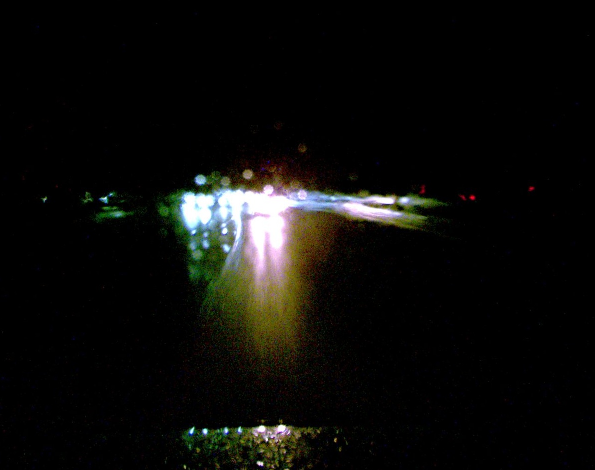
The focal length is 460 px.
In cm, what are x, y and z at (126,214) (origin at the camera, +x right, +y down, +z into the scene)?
(-1294, -148, 3399)

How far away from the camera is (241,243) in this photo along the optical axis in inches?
579

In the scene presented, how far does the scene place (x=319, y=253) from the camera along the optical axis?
38.6ft

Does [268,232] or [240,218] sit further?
[240,218]

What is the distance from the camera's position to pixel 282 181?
62.2 metres

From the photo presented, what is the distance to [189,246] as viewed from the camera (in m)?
14.9

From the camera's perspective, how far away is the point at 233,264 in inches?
425

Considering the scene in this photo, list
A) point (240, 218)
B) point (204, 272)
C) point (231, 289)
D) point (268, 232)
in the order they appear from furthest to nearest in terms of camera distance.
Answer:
1. point (240, 218)
2. point (268, 232)
3. point (204, 272)
4. point (231, 289)

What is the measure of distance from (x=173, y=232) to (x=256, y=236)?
17.4ft

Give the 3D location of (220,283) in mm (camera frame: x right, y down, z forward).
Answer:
(-1419, 899, 8516)

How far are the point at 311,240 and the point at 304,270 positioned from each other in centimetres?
516

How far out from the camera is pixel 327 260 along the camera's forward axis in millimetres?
10662

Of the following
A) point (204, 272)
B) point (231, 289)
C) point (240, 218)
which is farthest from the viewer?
point (240, 218)

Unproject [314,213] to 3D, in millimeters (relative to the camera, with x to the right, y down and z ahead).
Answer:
(1026, -1330, 28290)

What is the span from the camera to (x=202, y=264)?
35.7 feet

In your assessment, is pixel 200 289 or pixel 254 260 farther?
pixel 254 260

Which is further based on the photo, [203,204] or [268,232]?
[203,204]

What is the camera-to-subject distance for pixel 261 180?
67.0 m

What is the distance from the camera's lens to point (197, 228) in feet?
71.2

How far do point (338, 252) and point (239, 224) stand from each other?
39.1 ft

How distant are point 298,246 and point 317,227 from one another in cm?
541

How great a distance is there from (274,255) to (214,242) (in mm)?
4046

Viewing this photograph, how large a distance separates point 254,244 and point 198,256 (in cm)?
257
